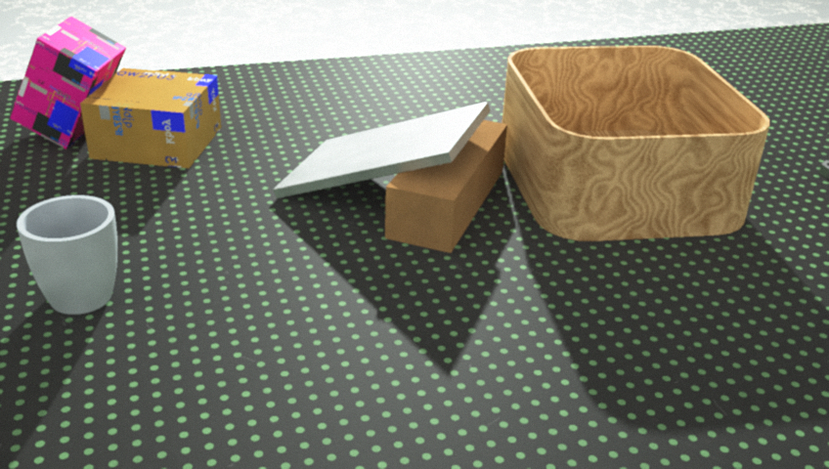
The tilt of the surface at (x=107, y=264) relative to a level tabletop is 82 deg.
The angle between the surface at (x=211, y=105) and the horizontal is 90 deg.
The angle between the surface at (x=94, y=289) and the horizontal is 77 deg.
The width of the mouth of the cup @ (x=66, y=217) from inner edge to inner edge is 4.7 cm.
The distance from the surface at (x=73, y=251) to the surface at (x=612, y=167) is 33.9 cm.
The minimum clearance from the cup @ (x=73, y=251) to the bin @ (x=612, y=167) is 28.3 cm.
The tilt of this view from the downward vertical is 59 deg.
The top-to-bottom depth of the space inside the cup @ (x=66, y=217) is 5.3 cm.
